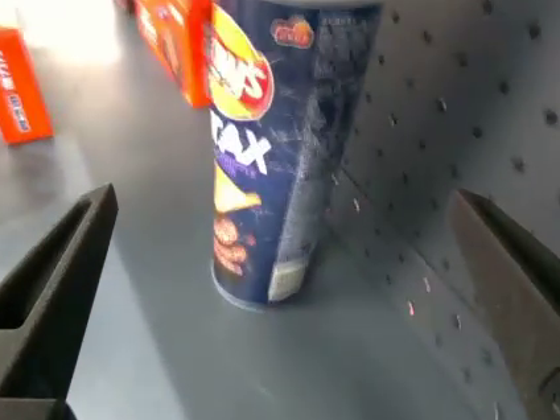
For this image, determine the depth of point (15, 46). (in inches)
12.8 in
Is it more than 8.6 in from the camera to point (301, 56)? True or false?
false
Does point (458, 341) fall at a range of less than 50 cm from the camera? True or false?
true
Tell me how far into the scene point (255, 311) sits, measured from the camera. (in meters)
0.304 m
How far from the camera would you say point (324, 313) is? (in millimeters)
310 mm
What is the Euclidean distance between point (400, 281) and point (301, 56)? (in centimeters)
16.9 cm
